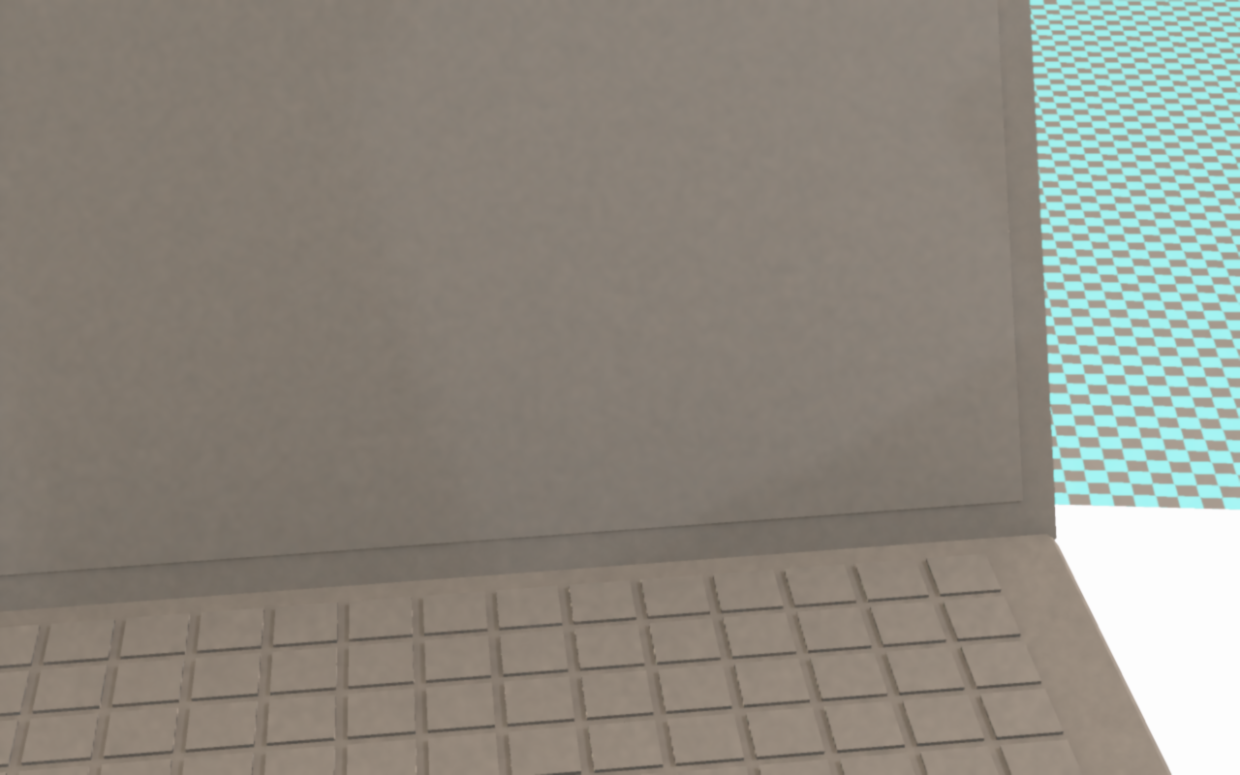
**Tell me if the surface at (890, 309) is beyond 1000 mm from the camera. Write 1 for yes and 0 for no.**
0

**Distance of the surface at (1035, 27) relative to the surface at (876, 117)? (Unit: millimetres) No need to be exact. Just the number.**
2646

**What's the depth of the surface at (325, 103) in this frame? (Unit: millimetres) No need to be exact. Just the number.**
542

**Distance from camera to the surface at (1035, 27) minus distance to the surface at (748, 561): what is it? (Unit: millimetres) No need to be exact. Just the number.**
2545

**Who's farther from the camera here, the surface at (860, 774) or the surface at (876, 117)?**
surface at (876, 117)

**Depth of the surface at (168, 77) from the viewer? (Unit: millimetres) No need to be exact. Just the number.**
538

